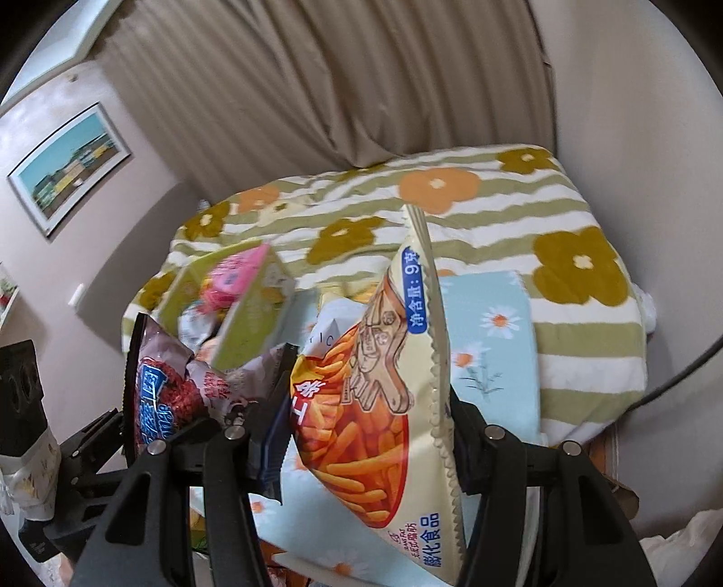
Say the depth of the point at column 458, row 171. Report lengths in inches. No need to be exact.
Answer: 33 inches.
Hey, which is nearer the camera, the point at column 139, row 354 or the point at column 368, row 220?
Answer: The point at column 139, row 354.
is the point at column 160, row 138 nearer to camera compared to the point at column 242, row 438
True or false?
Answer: False.
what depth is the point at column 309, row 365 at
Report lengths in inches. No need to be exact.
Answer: 4 inches.
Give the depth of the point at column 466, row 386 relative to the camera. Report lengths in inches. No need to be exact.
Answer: 12 inches.
